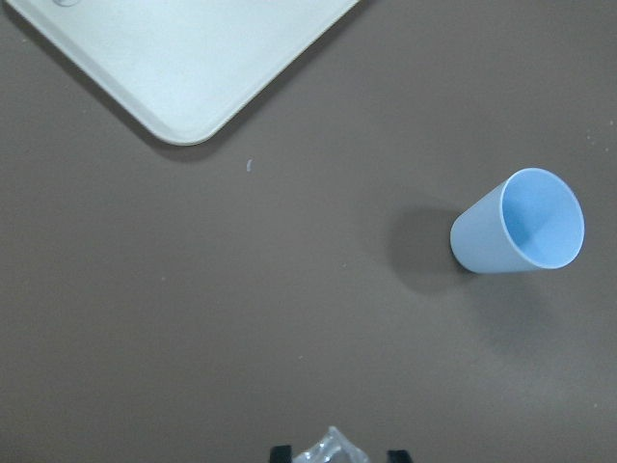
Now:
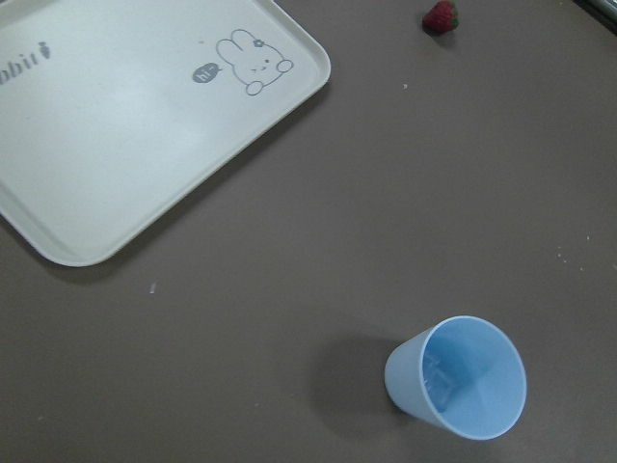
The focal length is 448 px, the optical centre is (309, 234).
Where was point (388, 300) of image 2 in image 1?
[447, 179]
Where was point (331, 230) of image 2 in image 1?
[394, 118]
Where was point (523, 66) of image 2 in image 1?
out of view
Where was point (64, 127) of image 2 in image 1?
[150, 21]
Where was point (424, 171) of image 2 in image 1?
[469, 67]
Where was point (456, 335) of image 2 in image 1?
[518, 194]
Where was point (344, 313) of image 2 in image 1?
[411, 189]
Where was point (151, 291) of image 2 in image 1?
[248, 169]
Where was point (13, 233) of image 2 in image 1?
[119, 117]
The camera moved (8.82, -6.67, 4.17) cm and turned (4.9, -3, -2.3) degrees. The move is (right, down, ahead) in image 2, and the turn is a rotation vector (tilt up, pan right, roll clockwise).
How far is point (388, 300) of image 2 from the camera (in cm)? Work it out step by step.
Match in image 1: (447, 179)
Lens distortion: small
Corrected for the turn = (447, 179) rotated by (-4.9, 3, 2.3) degrees = (474, 223)
Shift in x = 474 - 388 = 86 px
Pixels from centre = 474 - 309 = 165 px
Depth = (focal length * move right - pixels from centre * move ahead) / shift = (448 * 8.82 - 165 * 4.17) / 86 = (3951.36 - 688.05) / 86 = 3263.31 / 86 = 37.9 cm
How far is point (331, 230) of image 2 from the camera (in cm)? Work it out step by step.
Match in image 1: (394, 118)
Lens distortion: small
Corrected for the turn = (394, 118) rotated by (-4.9, 3, 2.3) degrees = (421, 161)
Shift in x = 421 - 331 = 90 px
Pixels from centre = 421 - 309 = 112 px
Depth = (focal length * move right - pixels from centre * move ahead) / shift = (448 * 8.82 - 112 * 4.17) / 90 = (3951.36 - 467.04) / 90 = 3484.32 / 90 = 38.7 cm
